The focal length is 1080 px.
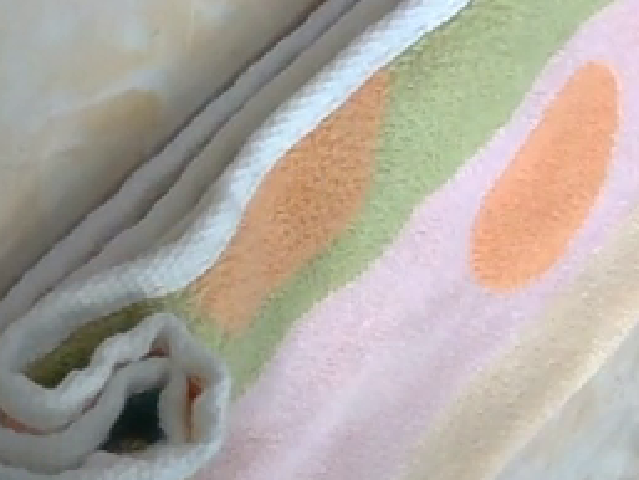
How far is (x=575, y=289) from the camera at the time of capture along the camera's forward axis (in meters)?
0.269

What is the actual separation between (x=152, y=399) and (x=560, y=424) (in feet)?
0.885

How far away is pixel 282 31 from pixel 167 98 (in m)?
0.023

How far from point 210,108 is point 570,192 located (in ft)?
0.374

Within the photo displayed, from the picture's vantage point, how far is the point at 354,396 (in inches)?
8.05

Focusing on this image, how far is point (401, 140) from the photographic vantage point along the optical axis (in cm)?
17.9

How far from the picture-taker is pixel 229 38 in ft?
0.477

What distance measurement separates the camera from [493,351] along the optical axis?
24.8 cm

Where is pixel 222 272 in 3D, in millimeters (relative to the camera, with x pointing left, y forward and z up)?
(14, 153, -4)

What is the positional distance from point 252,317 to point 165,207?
0.029 metres

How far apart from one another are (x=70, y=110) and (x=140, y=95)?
0.012 metres

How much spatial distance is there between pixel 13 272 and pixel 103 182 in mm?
17

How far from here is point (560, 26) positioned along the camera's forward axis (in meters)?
0.206

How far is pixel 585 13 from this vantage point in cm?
21.1

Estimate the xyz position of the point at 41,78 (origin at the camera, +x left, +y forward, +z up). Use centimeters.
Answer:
(3.1, 11.9, 1.8)

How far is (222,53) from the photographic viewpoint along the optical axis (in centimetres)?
14.5

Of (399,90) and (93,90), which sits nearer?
(93,90)

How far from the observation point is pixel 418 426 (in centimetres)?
23.4

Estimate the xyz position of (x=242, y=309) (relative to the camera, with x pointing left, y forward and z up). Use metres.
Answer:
(0.012, 0.162, -0.010)
